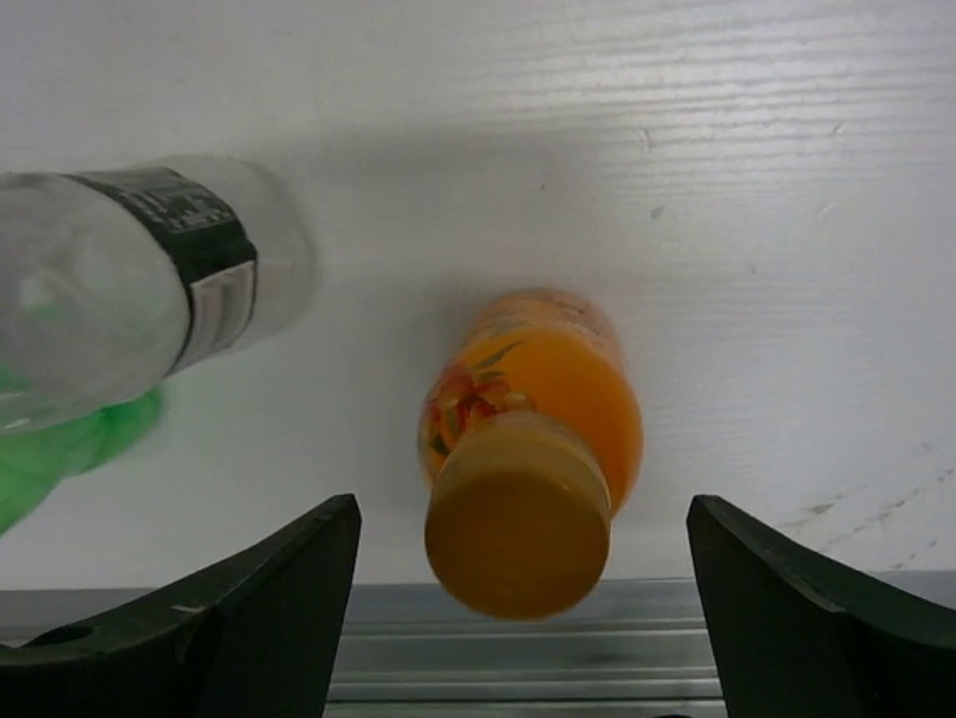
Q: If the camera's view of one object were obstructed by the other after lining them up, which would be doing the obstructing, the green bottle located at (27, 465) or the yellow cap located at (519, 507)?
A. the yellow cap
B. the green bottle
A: A
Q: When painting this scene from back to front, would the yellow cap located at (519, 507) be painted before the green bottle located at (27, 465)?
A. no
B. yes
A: A
